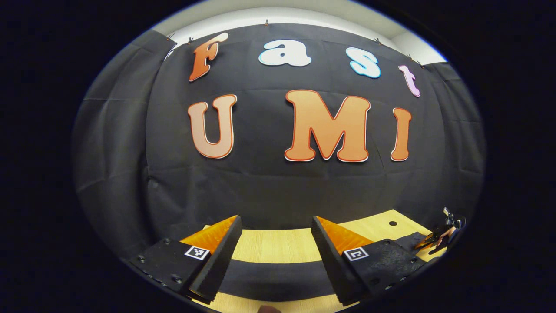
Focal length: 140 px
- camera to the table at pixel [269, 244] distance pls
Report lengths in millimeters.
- Estimated at 537mm.
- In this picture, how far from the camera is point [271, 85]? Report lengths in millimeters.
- Maybe 547mm.
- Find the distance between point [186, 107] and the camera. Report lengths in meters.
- It's 0.591m away.
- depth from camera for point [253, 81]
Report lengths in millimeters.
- About 547mm.
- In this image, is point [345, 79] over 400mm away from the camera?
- yes
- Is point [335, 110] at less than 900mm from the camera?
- yes
